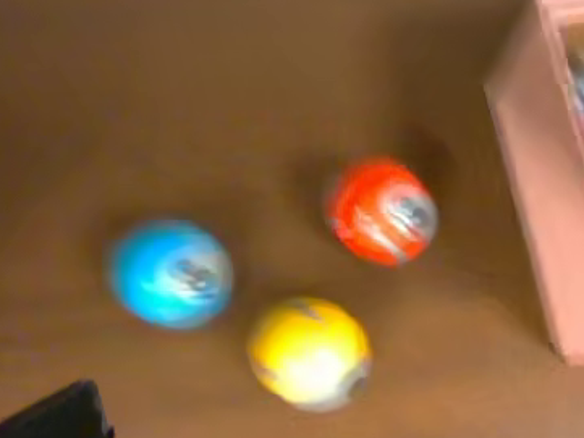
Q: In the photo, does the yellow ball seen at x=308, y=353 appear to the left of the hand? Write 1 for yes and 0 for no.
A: 1
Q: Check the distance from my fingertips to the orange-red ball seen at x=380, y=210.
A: 0.204 meters
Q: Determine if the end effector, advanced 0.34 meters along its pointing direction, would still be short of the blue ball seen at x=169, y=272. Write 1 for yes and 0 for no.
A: 0
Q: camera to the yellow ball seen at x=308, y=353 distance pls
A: 0.272 meters
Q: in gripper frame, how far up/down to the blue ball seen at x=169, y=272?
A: down: 0.076 meters
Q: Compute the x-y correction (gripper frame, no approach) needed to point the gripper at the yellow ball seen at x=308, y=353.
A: left: 0.028 meters / down: 0.109 meters
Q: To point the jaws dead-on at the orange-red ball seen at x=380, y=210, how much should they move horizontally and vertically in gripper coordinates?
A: right: 0.011 meters / down: 0.053 meters
